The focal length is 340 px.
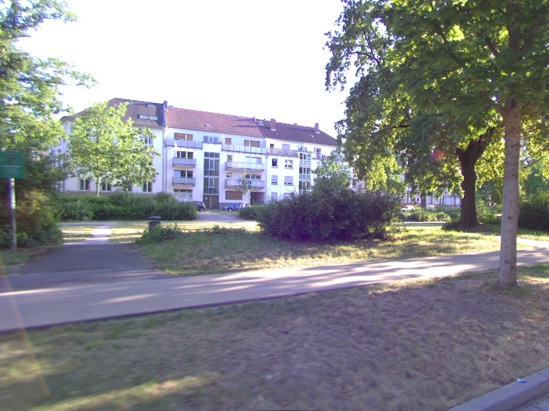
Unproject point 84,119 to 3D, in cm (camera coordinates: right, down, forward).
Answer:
(-2070, -904, 3846)

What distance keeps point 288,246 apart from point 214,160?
47.6 meters

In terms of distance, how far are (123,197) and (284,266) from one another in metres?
22.6

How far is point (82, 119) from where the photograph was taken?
39122 millimetres

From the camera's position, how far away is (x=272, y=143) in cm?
5843

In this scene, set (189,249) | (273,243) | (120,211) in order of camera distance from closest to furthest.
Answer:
(189,249)
(273,243)
(120,211)

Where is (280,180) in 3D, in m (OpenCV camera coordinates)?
(1.05, -4.06, 57.63)

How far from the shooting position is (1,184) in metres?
7.72

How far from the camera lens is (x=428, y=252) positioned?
9.19m

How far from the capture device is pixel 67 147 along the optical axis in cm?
3916

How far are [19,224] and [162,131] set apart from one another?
4500cm

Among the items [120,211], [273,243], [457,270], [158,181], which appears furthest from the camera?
[158,181]

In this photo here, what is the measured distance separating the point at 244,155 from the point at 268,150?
4079 mm

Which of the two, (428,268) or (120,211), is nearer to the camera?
(428,268)

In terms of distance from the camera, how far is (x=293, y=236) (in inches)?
398

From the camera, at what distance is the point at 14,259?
21.9ft

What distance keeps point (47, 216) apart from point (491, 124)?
9998 mm

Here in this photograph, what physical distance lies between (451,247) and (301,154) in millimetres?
50417

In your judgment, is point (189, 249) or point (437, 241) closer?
point (189, 249)

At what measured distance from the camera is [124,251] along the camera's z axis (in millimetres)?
7653

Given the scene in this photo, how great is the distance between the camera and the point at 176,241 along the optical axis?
873cm

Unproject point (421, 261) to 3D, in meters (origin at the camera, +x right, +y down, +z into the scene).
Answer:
(3.35, 1.24, 7.51)

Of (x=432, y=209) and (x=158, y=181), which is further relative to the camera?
(x=158, y=181)
